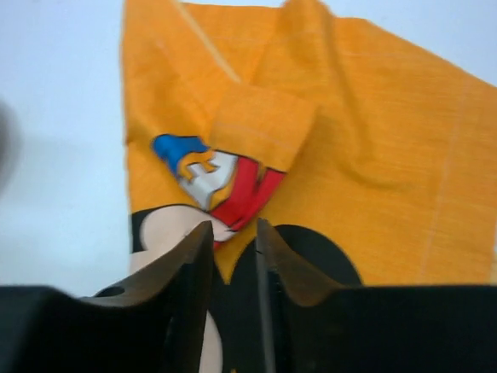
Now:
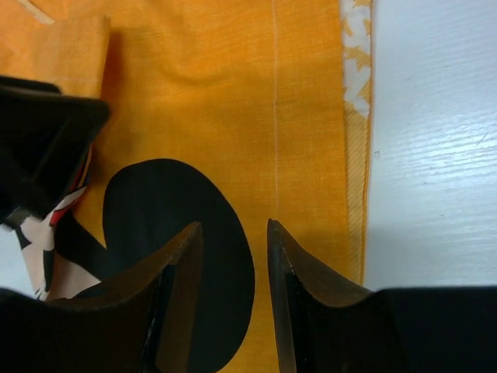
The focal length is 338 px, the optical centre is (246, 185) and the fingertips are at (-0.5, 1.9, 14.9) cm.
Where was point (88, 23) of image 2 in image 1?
[303, 103]
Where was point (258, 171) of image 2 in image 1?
[402, 276]
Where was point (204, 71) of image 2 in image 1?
[375, 176]
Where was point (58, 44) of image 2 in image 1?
[267, 107]
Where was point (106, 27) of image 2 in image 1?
[316, 113]
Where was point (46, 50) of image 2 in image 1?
[247, 104]
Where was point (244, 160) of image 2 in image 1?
[390, 261]
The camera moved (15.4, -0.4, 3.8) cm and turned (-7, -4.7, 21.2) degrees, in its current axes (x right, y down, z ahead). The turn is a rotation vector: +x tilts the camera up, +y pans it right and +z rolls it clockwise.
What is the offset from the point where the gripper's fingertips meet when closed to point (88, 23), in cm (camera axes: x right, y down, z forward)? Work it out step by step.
Same point in image 1: (303, 103)
Lens distortion: small
Corrected for the turn = (303, 103) rotated by (7, 4.7, -21.2) degrees = (291, 36)
Disparity in x = 291 - 88 = 203 px
Pixels from centre = 291 - 246 = 45 px
Depth = (focal length × move right - pixels from centre × move ahead) / disparity = (338 × 15.4 - 45 × 3.8) / 203 = (5205.2 - 171) / 203 = 5034.2 / 203 = 24.8 cm
Right of the camera ≈ -11.8 cm
Down from the camera ≈ -12.0 cm
From the fingertips = (right, down, depth) - fingertips = (-11.8, -12.0, 24.8) - (-0.5, 1.9, 14.9) = (-11.3, -13.9, 9.9) cm
Would closing now pinch that exact spot? no
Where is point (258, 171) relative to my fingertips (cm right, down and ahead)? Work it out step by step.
Same point in image 1: (402, 276)
Lens distortion: small
Corrected for the turn = (402, 276) rotated by (7, 4.7, -21.2) degrees = (450, 168)
Disparity in x = 450 - 258 = 192 px
Pixels from centre = 450 - 246 = 204 px
Depth = (focal length × move right - pixels from centre × move ahead) / disparity = (338 × 15.4 - 204 × 3.8) / 192 = (5205.2 - 775.2) / 192 = 4430 / 192 = 23.1 cm
Right of the camera = (x - centre x) × depth / focal length = (258 - 246) × 23.1 / 338 = 0.8 cm
Down from the camera = (y - centre y) × depth / focal length = (171 - 185) × 23.1 / 338 = -1.0 cm
From the fingertips = (right, down, depth) - fingertips = (0.8, -1.0, 23.1) - (-0.5, 1.9, 14.9) = (1.3, -2.9, 8.2) cm
Would closing now pinch that exact spot? no
